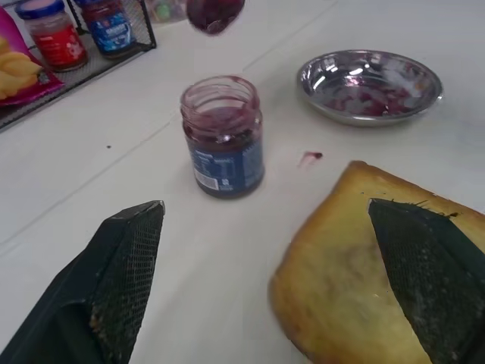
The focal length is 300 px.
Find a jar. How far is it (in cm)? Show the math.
Pixel: (220, 151)
Edges: (215, 77), (234, 196)
Size in pixels = sqrt((234 - 215)**2 + (196 - 77)**2) = 121 px
Physical size ~ 9.0 cm
Depth = focal length * physical size / size in pixels = 300 * 9.0 / 121 = 22.3 cm
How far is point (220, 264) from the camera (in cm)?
20.3
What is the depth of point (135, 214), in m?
0.08
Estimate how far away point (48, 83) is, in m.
0.38
